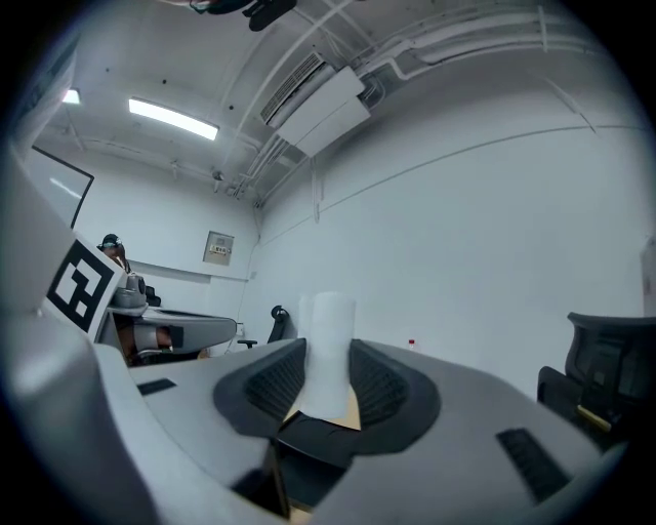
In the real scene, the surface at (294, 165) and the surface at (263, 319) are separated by 2.38 m, point to point.
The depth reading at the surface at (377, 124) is 1.34 m.
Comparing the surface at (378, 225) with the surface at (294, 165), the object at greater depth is the surface at (294, 165).
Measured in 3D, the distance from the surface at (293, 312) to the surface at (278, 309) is 0.19 m.
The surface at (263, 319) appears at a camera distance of 2.01 m.
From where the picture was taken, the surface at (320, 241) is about 1.54 m away.
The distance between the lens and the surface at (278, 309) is 1.63 m.
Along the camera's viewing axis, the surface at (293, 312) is 1.59 m out.
